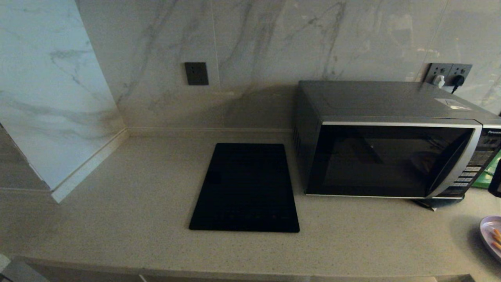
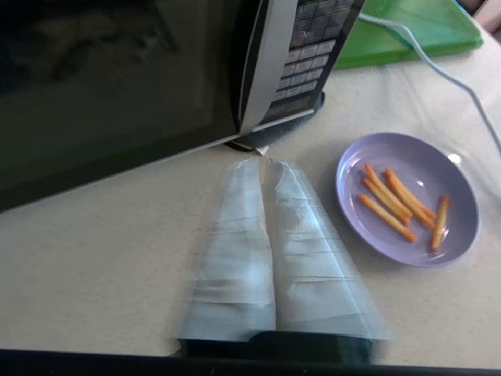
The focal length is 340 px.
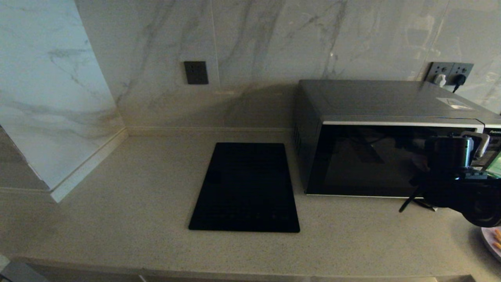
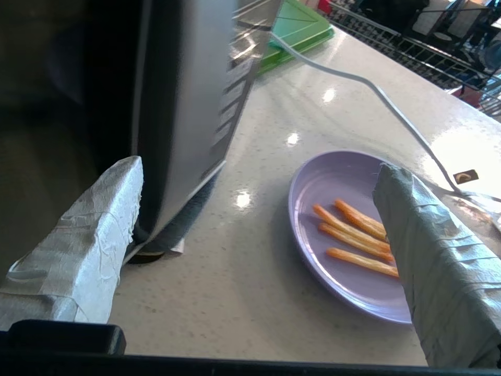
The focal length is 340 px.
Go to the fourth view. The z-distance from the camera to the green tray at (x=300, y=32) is 21.0 inches.
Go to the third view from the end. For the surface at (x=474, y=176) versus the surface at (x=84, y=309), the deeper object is the surface at (x=474, y=176).
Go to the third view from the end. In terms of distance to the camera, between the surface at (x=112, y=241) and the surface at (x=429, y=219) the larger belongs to the surface at (x=429, y=219).
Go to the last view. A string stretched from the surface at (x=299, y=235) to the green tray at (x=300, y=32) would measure 14.2 inches.
